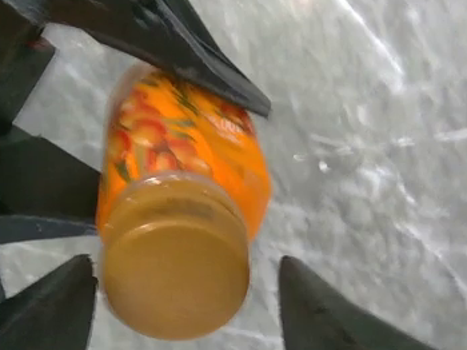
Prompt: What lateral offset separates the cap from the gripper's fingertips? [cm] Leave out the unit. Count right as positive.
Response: -0.2

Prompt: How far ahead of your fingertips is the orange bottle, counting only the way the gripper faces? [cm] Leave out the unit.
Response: 1.2

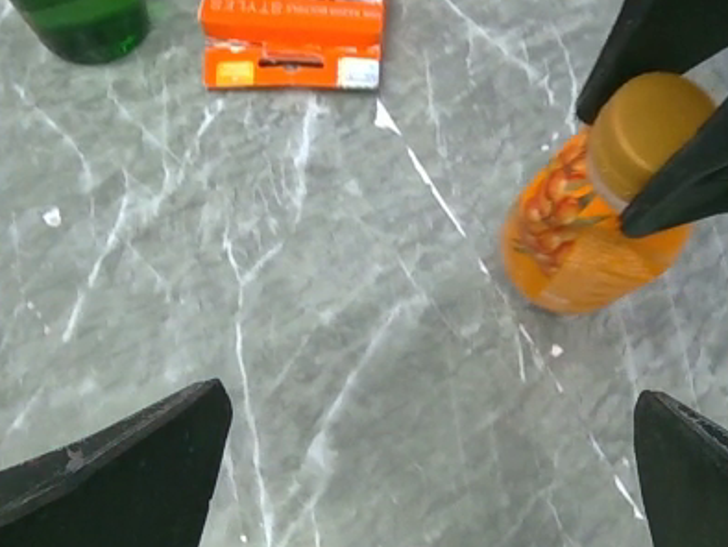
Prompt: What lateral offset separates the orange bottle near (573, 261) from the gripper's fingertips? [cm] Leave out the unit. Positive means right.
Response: 4.8

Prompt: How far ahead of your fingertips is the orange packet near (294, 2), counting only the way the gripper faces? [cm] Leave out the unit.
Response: 30.5

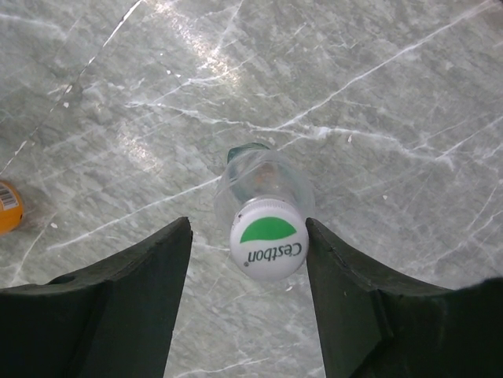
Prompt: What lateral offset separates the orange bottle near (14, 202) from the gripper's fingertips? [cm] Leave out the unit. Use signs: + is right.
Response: -27.1

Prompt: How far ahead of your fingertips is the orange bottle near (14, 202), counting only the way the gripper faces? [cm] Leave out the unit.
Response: 12.5

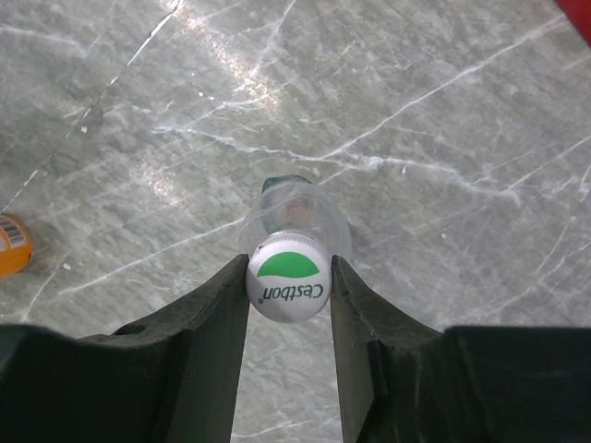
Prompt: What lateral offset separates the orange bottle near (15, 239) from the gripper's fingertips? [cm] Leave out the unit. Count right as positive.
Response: -27.5

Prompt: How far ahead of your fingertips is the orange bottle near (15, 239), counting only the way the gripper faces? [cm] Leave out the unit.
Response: 12.5

